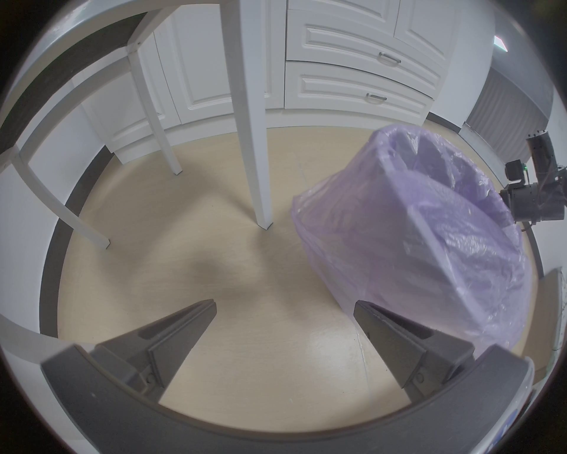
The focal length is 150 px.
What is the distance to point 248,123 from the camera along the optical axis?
13.8 cm

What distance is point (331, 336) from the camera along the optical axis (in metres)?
0.227

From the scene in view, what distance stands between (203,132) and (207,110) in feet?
0.335

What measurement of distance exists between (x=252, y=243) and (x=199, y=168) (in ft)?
1.071

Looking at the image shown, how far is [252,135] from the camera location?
15.0 centimetres

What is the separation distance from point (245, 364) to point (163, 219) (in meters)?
0.383

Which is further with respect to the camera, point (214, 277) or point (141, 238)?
point (141, 238)

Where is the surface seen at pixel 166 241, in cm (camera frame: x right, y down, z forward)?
(-27.7, 3.3, 31.1)

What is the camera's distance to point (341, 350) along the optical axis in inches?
8.41

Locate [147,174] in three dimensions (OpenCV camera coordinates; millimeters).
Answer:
(-508, -201, 440)

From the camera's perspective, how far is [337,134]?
0.567 metres

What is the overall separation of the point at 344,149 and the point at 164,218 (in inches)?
24.61

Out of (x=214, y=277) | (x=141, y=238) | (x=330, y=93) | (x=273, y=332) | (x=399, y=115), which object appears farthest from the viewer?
(x=399, y=115)

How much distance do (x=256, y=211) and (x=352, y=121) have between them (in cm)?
66.2

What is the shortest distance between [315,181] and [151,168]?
612mm

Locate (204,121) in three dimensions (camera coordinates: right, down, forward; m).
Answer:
(-0.304, -0.413, 0.481)

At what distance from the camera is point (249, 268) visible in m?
0.288

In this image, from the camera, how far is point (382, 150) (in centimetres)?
9.4

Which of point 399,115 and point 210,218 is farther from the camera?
point 399,115

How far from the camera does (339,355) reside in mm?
208

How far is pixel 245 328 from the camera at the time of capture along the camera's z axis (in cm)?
23.3

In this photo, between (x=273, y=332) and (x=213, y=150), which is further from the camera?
(x=213, y=150)

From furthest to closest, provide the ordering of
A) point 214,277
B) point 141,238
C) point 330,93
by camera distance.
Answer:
point 330,93 → point 141,238 → point 214,277
